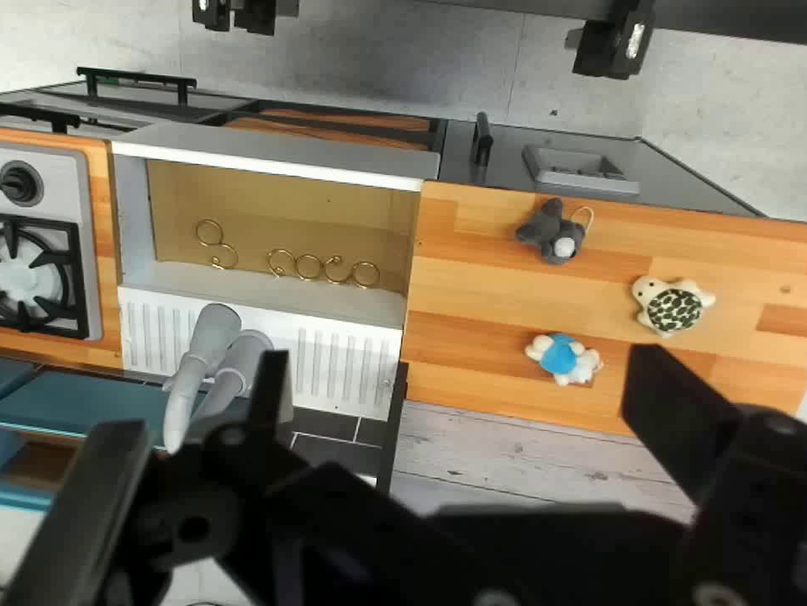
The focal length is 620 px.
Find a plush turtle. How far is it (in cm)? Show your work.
Pixel: (672, 305)
Opposite edges: (669, 335), (674, 280)
Span in pixels = √((674 - 669)² + (335 - 280)²) = 55 px
Actual span ≈ 5.4 cm
Distance = focal length · actual span / span in pixels = 620 · 5.4 / 55 = 60.9 cm
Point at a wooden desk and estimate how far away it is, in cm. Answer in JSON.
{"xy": [464, 286], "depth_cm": 63.0}
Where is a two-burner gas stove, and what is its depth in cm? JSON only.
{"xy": [72, 172], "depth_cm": 66.2}
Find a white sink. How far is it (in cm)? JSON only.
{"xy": [276, 155], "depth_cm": 67.7}
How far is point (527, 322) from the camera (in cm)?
63.2
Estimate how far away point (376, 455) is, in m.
0.648
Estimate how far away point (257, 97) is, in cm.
122.3
